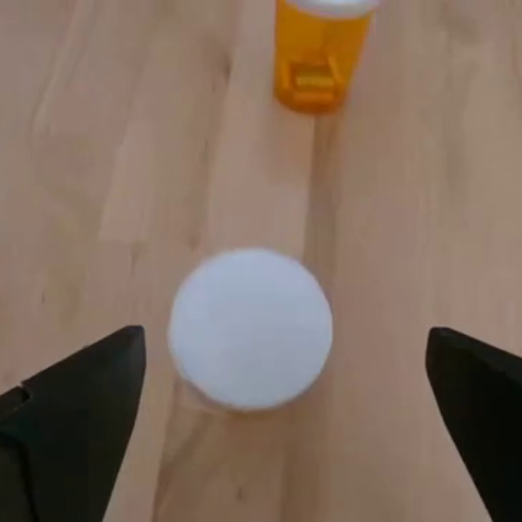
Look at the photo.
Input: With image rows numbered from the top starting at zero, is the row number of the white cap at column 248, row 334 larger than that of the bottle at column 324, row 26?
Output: yes
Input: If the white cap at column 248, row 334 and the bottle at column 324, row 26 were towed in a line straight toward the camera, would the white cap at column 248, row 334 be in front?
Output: yes
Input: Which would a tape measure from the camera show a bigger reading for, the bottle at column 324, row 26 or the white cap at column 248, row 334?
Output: the bottle
